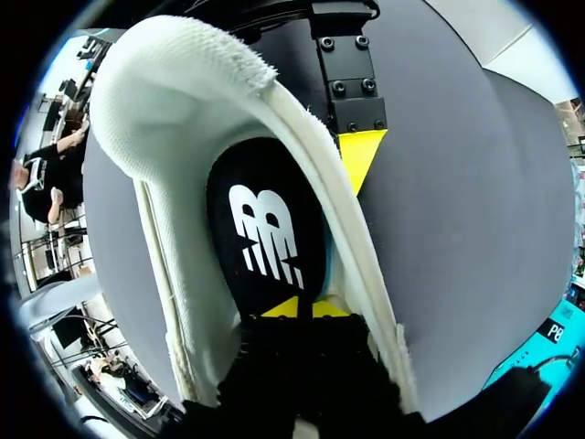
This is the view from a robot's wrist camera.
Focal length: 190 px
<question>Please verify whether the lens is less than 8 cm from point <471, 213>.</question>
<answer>No.</answer>
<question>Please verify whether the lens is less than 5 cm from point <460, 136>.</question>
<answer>No.</answer>
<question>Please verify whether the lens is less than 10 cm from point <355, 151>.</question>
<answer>Yes.</answer>
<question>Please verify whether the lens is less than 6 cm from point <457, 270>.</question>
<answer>No.</answer>
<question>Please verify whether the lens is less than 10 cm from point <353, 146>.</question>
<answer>Yes.</answer>
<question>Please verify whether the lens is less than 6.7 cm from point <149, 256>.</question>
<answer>No.</answer>
